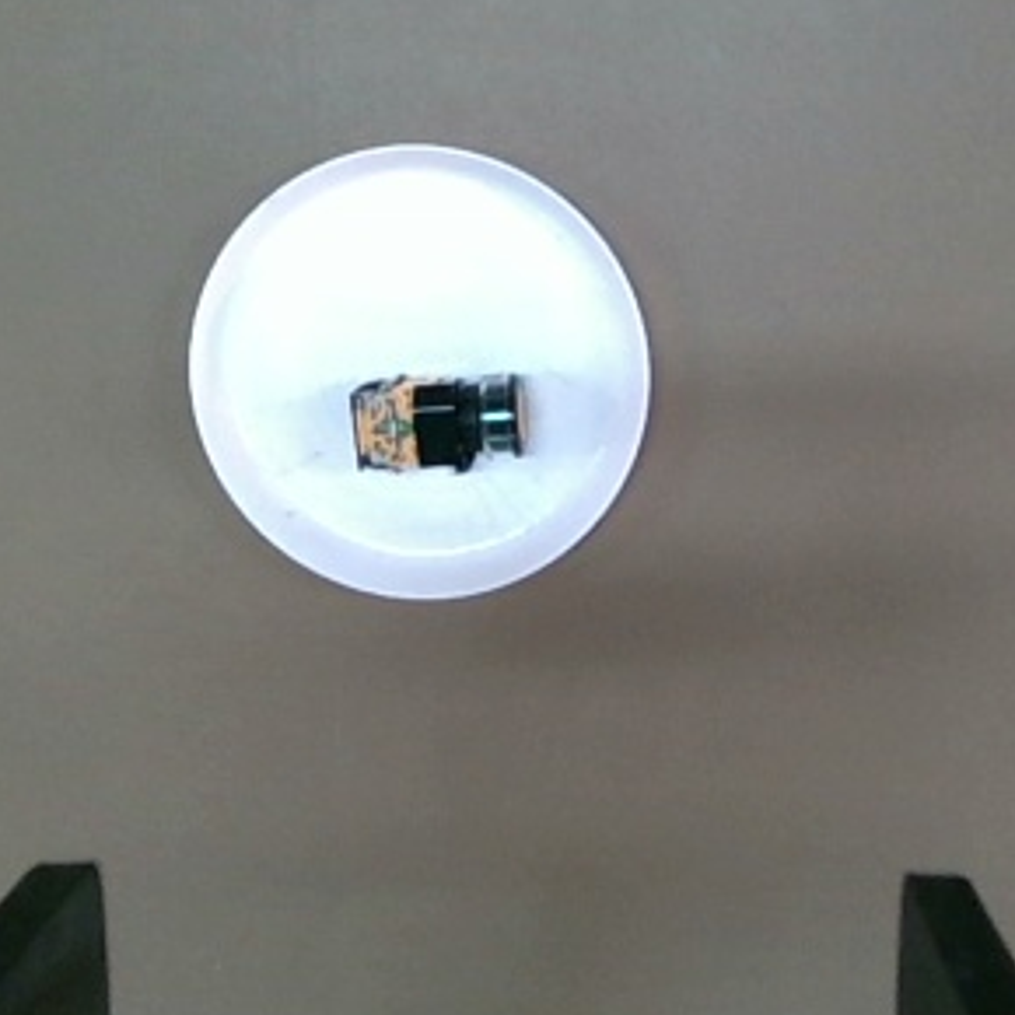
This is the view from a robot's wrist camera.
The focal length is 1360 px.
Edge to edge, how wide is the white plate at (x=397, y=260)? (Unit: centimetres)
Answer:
Something like 18.6 centimetres.
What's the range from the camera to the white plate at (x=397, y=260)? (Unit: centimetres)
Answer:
About 55.5 centimetres from the camera.
